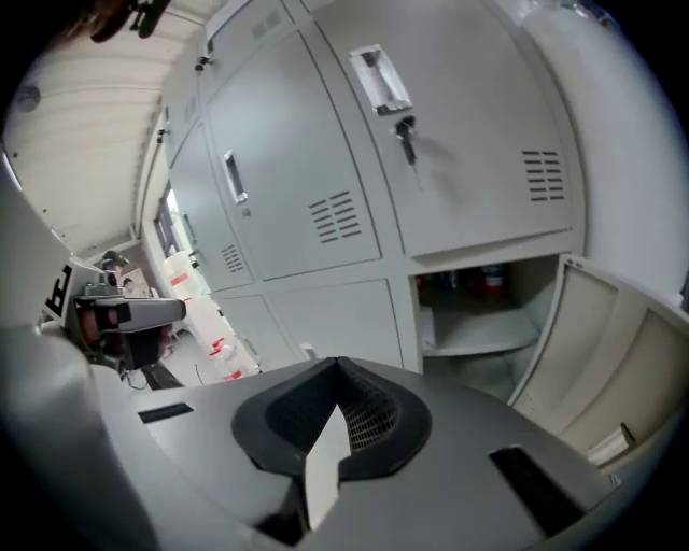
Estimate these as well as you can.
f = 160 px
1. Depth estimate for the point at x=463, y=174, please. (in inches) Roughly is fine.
5 inches.
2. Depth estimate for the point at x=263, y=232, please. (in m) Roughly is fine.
0.28 metres.
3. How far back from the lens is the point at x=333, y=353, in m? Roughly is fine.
0.35 metres.
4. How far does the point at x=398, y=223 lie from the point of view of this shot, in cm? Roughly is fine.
20 centimetres.
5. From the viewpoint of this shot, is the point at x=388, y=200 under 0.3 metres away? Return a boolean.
True
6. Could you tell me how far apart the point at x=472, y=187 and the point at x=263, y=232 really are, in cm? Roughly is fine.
33 centimetres.
